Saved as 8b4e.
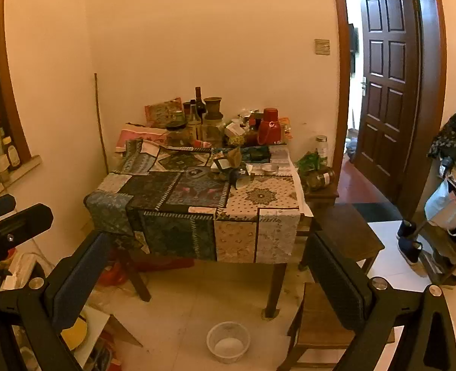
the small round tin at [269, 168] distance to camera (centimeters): 86.6
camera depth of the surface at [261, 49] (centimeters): 102.5
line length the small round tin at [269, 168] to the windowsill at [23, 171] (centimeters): 110.4
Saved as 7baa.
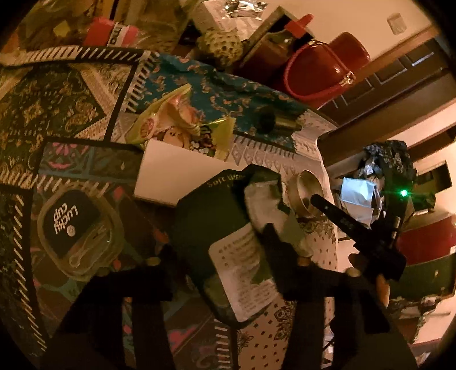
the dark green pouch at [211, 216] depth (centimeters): 9.6
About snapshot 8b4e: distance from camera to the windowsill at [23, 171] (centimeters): 75.7
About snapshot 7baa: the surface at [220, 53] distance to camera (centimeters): 19.4
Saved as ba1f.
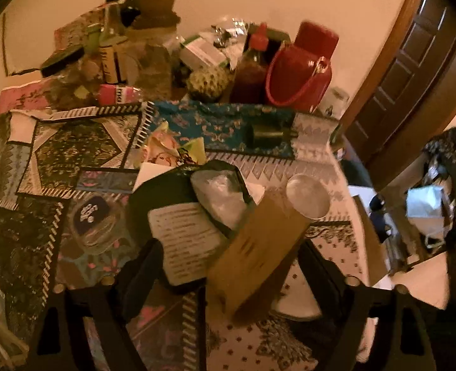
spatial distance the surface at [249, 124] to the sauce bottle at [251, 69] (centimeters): 10.2
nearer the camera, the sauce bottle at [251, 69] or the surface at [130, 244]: surface at [130, 244]
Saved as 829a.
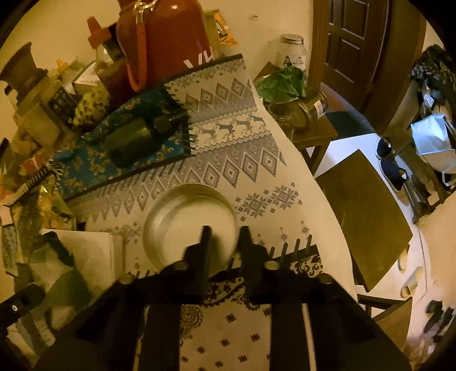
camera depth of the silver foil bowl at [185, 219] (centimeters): 12.9
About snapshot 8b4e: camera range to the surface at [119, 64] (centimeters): 111.9
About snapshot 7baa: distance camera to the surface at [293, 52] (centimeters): 20.1
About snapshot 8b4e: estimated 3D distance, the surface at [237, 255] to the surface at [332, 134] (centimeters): 90.0
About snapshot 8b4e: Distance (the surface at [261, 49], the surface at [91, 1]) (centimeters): 109.6
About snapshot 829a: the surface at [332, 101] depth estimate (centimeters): 107.1
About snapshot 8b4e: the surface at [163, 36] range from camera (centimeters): 102.3
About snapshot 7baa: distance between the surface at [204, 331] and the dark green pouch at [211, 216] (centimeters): 12.0
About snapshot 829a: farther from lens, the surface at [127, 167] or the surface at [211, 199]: surface at [127, 167]
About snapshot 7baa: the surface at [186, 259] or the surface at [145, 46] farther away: surface at [145, 46]
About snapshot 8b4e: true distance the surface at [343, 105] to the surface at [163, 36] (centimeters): 105.2
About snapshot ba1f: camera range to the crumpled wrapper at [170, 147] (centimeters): 23.0
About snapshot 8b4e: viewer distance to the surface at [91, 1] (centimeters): 89.3
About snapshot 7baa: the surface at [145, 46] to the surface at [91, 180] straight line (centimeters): 17.4
